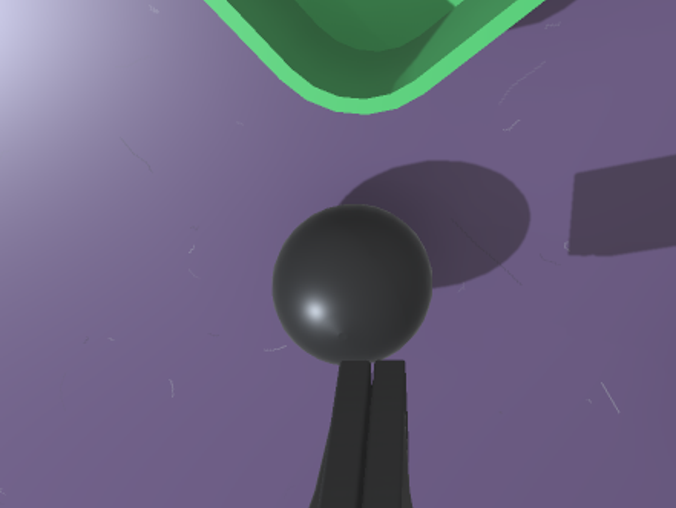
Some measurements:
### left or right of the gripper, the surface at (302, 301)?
Left

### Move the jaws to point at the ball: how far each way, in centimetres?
0.6 cm left, 1.5 cm up

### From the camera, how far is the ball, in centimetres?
Around 15.5 cm

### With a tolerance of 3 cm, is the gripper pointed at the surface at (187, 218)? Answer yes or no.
No

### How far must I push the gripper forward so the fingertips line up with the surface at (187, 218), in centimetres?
Around 5.9 cm

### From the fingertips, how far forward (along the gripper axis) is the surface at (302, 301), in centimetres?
Around 2.1 cm

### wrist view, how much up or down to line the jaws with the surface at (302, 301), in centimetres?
1.0 cm up

